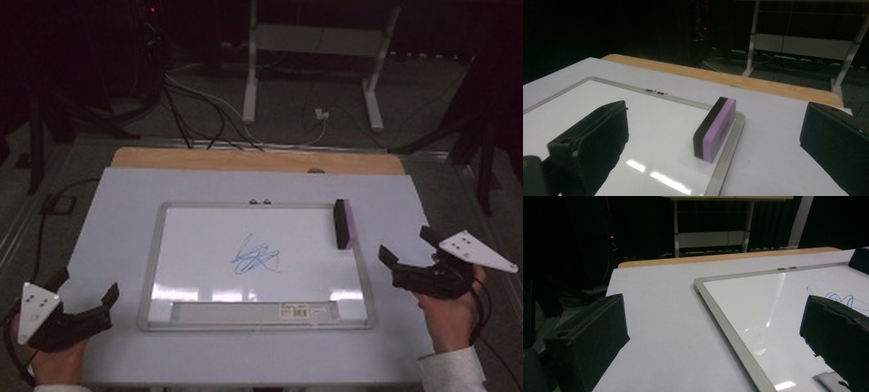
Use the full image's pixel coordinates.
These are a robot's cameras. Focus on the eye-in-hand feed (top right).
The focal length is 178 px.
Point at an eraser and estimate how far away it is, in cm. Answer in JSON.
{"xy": [715, 127], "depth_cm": 25.0}
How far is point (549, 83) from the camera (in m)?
0.511
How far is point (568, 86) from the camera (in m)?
0.494
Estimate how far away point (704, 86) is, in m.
0.457
